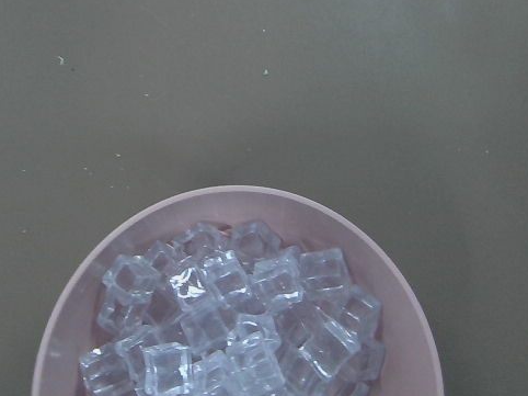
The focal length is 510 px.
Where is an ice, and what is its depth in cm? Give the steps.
Pixel: (168, 360)
Opposite edges: (144, 370), (189, 369)
Span in pixels = √((189 - 144)² + (370 - 369)²) = 45 px
Physical span ≈ 2.4 cm
Distance = focal length · physical span / span in pixels = 510 · 2.4 / 45 = 27.2 cm
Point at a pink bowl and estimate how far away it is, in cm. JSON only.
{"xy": [299, 219], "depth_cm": 28.9}
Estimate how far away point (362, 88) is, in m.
0.389
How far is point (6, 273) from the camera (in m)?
0.342
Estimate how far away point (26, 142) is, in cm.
36.5
